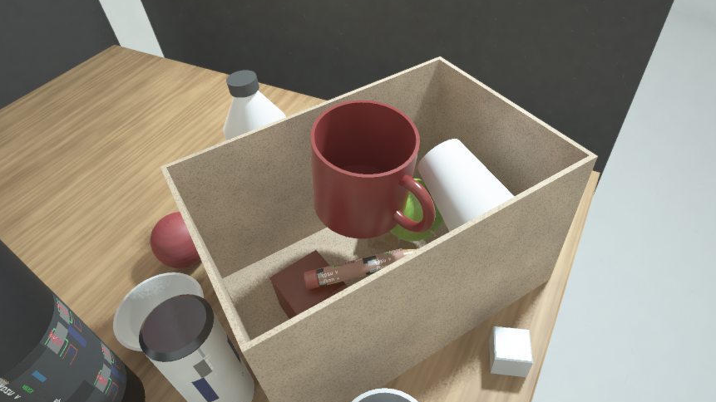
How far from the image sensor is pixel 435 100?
20.39 inches

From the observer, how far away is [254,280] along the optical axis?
0.508 metres

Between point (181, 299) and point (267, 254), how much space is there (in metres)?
0.188

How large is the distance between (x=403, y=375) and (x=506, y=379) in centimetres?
9.2

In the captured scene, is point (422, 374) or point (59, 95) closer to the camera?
point (422, 374)

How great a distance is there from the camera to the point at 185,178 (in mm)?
410

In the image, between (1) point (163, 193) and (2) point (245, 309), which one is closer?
(2) point (245, 309)

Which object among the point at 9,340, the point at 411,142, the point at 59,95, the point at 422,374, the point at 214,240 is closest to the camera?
the point at 9,340

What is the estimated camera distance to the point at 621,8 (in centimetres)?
55.3

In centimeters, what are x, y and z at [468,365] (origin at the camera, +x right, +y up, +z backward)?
(10.2, -15.3, -42.7)

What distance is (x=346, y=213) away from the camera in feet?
1.281

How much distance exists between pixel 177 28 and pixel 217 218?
711mm

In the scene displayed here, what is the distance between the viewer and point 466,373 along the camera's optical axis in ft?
1.384

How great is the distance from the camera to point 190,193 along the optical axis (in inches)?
16.64

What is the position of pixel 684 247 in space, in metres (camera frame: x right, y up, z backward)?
(1.114, -0.157, -1.567)

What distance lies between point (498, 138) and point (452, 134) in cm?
7.6

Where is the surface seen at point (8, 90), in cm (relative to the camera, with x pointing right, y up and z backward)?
(-61.5, 19.6, -80.9)

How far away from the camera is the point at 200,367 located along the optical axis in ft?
1.087

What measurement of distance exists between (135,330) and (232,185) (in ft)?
0.600

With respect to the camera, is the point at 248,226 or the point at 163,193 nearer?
the point at 248,226

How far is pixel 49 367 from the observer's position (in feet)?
1.025

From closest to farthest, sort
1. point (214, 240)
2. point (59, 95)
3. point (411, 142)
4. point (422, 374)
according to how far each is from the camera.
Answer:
point (411, 142), point (422, 374), point (214, 240), point (59, 95)

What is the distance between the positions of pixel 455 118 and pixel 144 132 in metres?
0.497
